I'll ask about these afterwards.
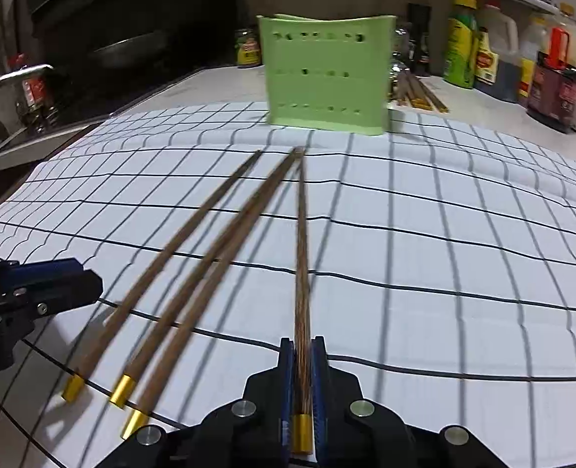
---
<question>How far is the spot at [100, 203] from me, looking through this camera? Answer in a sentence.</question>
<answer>The distance from the camera to the spot at [100, 203] is 0.246m.</answer>
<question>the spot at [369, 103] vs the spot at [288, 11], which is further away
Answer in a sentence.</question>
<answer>Checking the spot at [369, 103] against the spot at [288, 11], the farther from the camera turns out to be the spot at [288, 11].</answer>
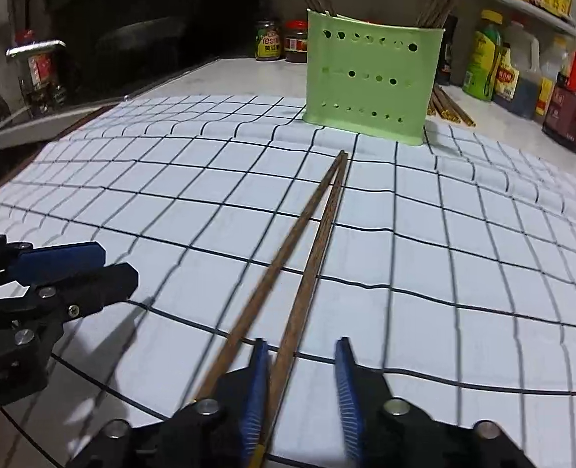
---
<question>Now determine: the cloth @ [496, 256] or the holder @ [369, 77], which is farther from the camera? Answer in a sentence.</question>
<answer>Comparing the holder @ [369, 77] and the cloth @ [496, 256], the more distant object is the holder.</answer>
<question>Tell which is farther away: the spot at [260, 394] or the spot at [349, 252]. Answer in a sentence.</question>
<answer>Ranking the spot at [260, 394] and the spot at [349, 252] by depth, the farther comes out as the spot at [349, 252].</answer>
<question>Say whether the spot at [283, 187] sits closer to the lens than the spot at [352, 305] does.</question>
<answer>No.</answer>
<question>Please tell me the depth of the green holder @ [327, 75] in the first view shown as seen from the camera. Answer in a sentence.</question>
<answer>From where the picture was taken, the green holder @ [327, 75] in the first view shown is about 0.284m away.</answer>
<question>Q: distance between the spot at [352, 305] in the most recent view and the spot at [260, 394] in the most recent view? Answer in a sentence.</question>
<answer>Measured in 3D, the distance from the spot at [352, 305] in the most recent view to the spot at [260, 394] in the most recent view is 0.075m.</answer>
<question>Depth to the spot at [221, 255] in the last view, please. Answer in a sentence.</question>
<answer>The estimated depth of the spot at [221, 255] in the last view from the camera is 0.173m.</answer>
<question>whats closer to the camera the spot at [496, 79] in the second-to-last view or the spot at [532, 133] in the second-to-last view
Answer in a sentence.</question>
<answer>Of the spot at [532, 133] in the second-to-last view and the spot at [496, 79] in the second-to-last view, the one nearer the lens is the spot at [532, 133] in the second-to-last view.</answer>
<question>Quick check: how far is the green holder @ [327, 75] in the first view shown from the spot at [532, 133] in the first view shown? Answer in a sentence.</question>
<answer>The spot at [532, 133] in the first view shown lies at a distance from the green holder @ [327, 75] in the first view shown of about 0.387m.</answer>
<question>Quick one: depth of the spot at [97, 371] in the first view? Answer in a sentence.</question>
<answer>Relative to the camera, the spot at [97, 371] in the first view sits at a depth of 0.121m.</answer>
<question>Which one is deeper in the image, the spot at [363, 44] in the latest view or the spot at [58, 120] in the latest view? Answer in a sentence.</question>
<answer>In terms of distance to the camera, between the spot at [58, 120] in the latest view and the spot at [363, 44] in the latest view the larger belongs to the spot at [58, 120] in the latest view.</answer>
